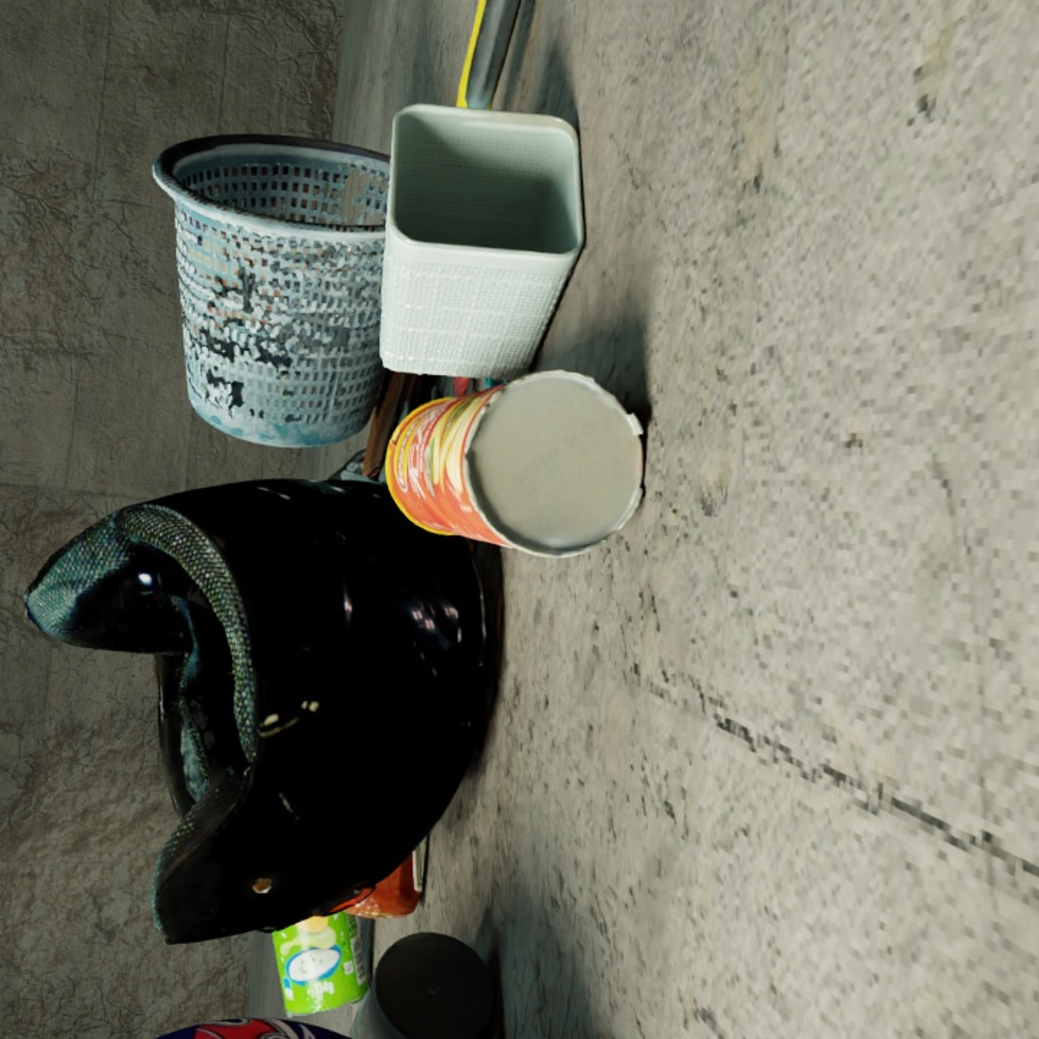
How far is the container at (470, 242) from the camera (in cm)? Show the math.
Opposite edges: (482, 110), (482, 378)
Physical size parallel to the image plane ≈ 13.5 cm
Size in pixels = 378 - 110 = 268 px
Focal length ≈ 1320 px
Depth = focal length · physical size / size in pixels = 1320 · 13.5 / 268 = 66.5 cm
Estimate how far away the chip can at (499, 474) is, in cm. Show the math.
Opposite edges: (385, 466), (645, 467)
Physical size parallel to the image plane ≈ 11.5 cm
Size in pixels = √((645 - 385)² + (467 - 466)²) = 260 px
Depth = focal length · physical size / size in pixels = 1320 · 11.5 / 260 = 58.4 cm
